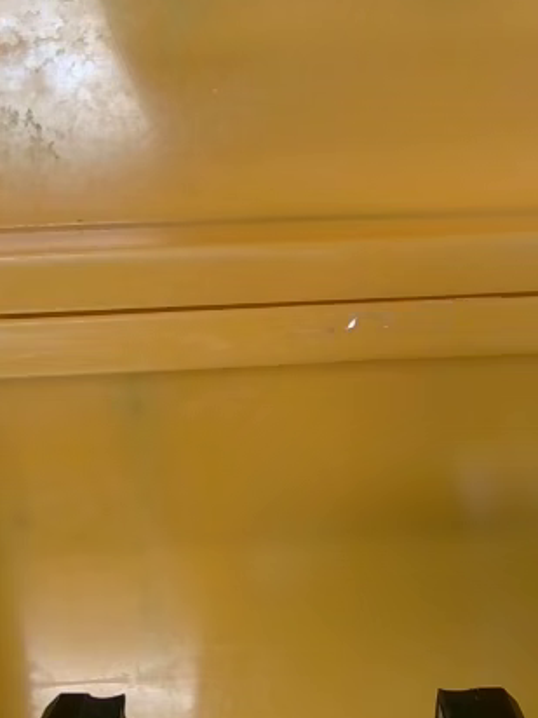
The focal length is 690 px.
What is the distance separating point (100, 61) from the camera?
0.220 meters

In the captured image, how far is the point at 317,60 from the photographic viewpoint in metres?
0.221

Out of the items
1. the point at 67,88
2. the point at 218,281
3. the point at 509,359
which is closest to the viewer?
the point at 218,281

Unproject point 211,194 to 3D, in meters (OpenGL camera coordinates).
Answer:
(-0.019, 0.054, -0.229)

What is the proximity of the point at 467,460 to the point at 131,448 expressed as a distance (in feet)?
0.403

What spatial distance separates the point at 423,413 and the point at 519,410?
0.035m

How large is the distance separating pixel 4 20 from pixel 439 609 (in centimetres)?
25.6

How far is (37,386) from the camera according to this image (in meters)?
0.239

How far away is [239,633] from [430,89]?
0.684 feet

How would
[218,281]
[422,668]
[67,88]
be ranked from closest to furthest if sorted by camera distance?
[218,281] < [67,88] < [422,668]

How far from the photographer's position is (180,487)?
0.249 metres

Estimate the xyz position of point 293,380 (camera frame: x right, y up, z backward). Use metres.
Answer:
(0.009, -0.008, -0.242)

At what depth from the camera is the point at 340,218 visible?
0.231 m

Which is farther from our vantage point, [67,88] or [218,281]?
[67,88]

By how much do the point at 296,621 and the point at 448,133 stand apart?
0.612 ft

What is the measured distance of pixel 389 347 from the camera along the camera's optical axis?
0.176 metres

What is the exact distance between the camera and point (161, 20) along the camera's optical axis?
218mm

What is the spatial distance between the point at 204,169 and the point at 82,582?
157 millimetres

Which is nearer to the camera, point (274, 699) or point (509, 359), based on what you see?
point (509, 359)

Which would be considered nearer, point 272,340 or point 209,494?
point 272,340

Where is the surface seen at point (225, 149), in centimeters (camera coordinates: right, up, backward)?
(-1.4, 6.8, -22.6)

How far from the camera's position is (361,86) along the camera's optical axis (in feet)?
0.732

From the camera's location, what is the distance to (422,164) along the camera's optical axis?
0.229m
